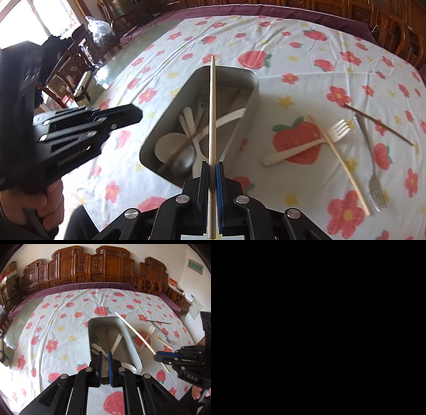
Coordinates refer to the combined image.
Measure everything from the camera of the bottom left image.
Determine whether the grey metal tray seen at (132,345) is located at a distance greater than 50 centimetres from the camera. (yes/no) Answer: No
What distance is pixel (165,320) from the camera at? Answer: 40.5 centimetres
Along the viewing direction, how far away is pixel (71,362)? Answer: 22.5 centimetres
